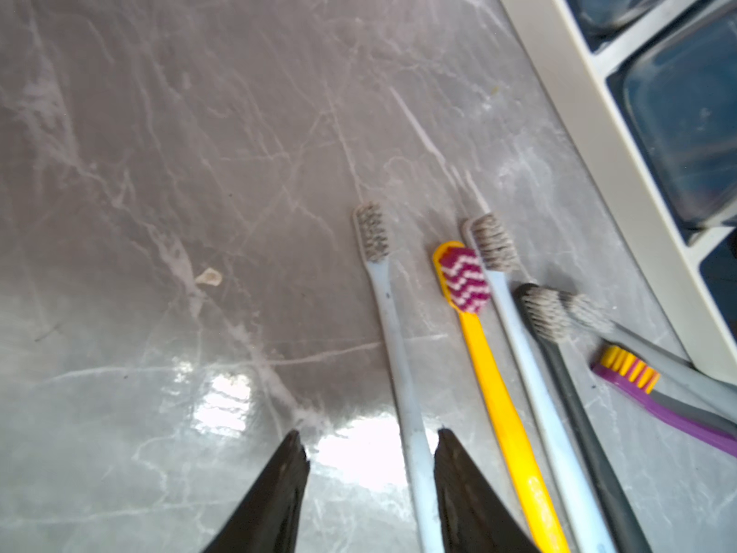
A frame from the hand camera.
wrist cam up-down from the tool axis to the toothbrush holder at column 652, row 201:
0.057 m up.
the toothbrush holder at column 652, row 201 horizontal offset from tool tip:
0.107 m to the right.
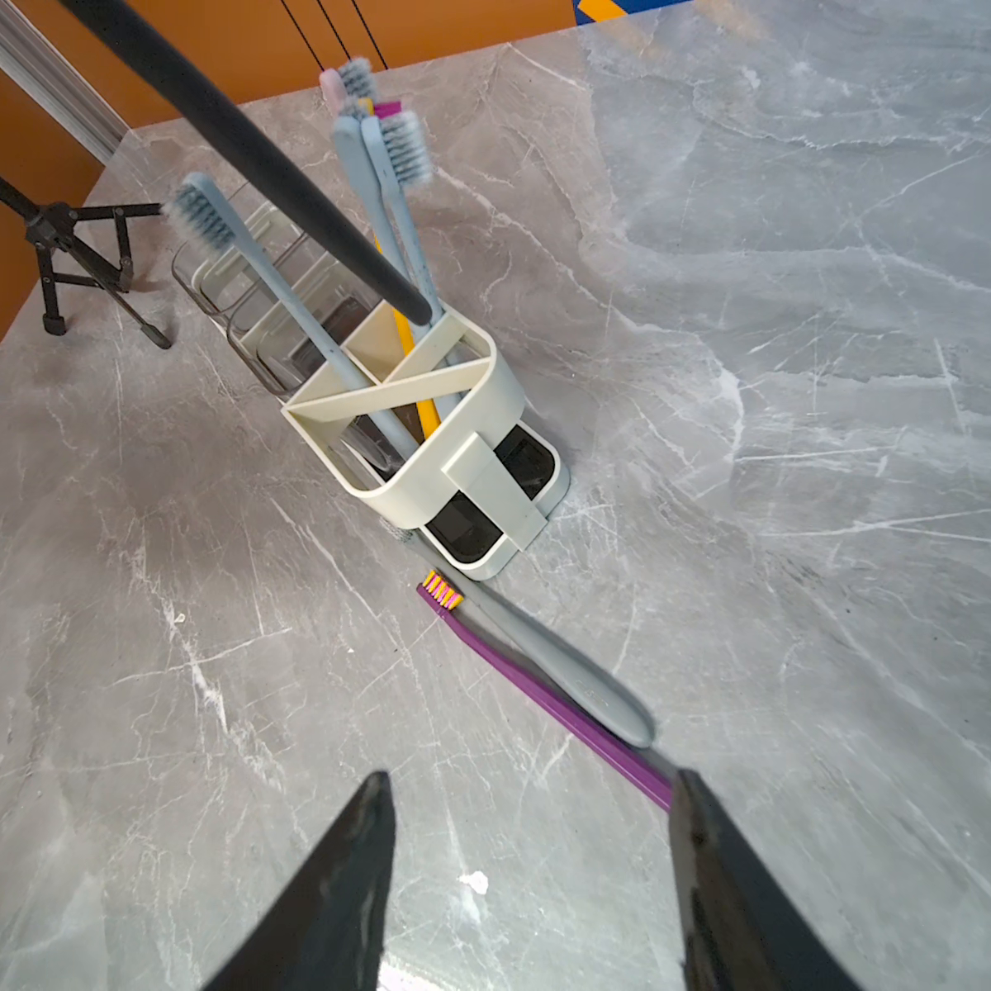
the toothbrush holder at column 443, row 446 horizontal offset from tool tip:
0.038 m to the left.
